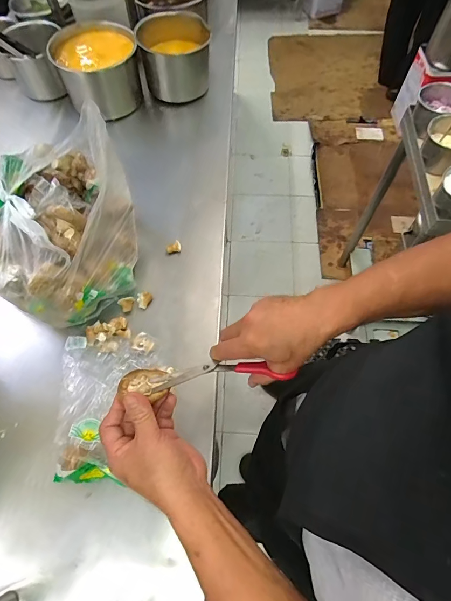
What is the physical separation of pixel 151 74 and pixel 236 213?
36.71 inches

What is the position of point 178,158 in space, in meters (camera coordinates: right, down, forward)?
(-0.134, -0.398, 0.986)

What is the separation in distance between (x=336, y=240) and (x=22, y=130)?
53.96 inches

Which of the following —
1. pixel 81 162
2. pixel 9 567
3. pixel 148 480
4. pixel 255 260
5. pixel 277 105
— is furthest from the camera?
pixel 277 105

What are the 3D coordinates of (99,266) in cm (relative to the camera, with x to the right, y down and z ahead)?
(-20.8, -5.5, 57.1)

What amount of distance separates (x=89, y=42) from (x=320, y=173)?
1369 mm

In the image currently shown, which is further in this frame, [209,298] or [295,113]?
[295,113]

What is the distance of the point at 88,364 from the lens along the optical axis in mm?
550

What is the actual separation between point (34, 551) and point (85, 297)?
1.203ft

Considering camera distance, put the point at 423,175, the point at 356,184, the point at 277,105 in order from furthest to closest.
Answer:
the point at 277,105 → the point at 356,184 → the point at 423,175

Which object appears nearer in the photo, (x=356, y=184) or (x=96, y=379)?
(x=96, y=379)

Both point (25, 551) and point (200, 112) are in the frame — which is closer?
point (25, 551)

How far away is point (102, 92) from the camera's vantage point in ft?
2.657

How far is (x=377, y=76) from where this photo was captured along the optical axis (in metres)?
2.327

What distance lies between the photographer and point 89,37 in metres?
0.834

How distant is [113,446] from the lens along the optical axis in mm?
361

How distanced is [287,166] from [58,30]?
52.00 inches

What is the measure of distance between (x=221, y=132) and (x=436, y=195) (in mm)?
567

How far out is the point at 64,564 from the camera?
44.9 centimetres

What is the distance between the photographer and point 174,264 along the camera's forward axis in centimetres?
67.1

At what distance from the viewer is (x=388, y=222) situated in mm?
1999

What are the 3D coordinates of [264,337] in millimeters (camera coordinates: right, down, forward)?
(44, 43, 392)

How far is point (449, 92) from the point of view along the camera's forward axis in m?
0.959
